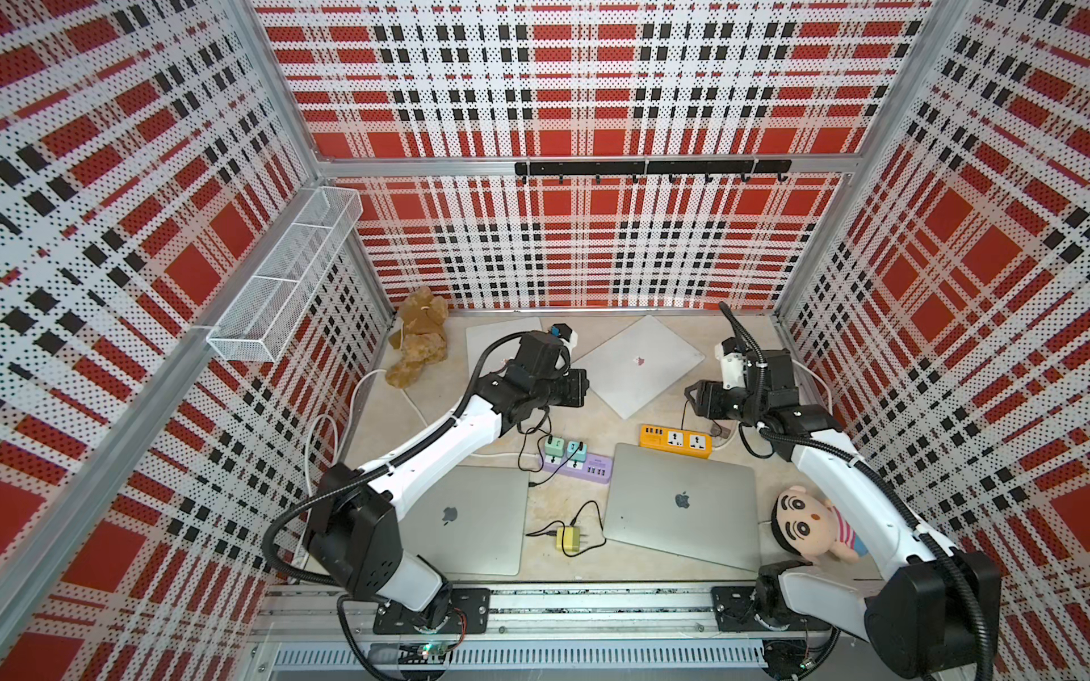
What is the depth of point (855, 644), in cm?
71.9
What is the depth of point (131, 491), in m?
0.54
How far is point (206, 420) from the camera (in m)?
0.65
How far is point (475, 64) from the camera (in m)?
0.77
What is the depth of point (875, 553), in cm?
45.7
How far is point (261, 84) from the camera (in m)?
0.77
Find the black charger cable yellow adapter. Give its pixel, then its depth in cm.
(568, 538), 81.1 cm
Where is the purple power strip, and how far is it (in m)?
(596, 467), 0.893 m
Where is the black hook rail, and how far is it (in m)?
(636, 168), 0.906 m
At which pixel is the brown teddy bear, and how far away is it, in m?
(421, 338), 0.971 m
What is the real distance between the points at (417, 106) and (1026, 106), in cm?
100.5
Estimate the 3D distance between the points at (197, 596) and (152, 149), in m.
0.66
